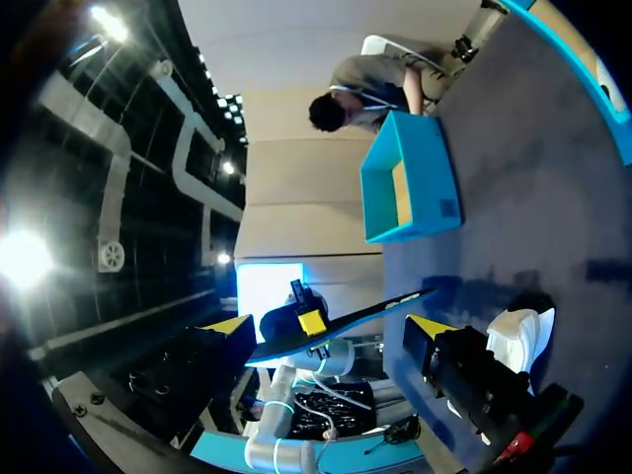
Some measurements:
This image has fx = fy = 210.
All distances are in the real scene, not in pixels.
Query: How far from the spot at pixel column 286, row 242 is the spot at pixel column 210, row 242?
Result: 3.94 m
Query: How far from the spot at pixel column 474, row 321 is the spot at pixel column 212, row 194?
Result: 5.76 m
Query: How far from the spot at pixel column 194, row 167 is the spot at pixel column 293, row 94?
Result: 3.66 m
Query: Is the spot at pixel column 210, row 242 or is the spot at pixel column 194, row 167 the farther one from the camera?
Result: the spot at pixel column 210, row 242
